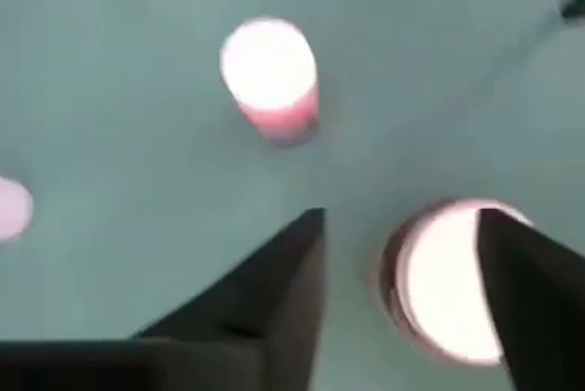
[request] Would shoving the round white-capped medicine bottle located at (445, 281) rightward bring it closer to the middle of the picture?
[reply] No
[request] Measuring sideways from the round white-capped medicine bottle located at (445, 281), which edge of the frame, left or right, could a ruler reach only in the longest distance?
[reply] Left
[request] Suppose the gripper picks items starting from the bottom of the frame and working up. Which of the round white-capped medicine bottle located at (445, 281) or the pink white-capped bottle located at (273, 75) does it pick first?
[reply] The round white-capped medicine bottle
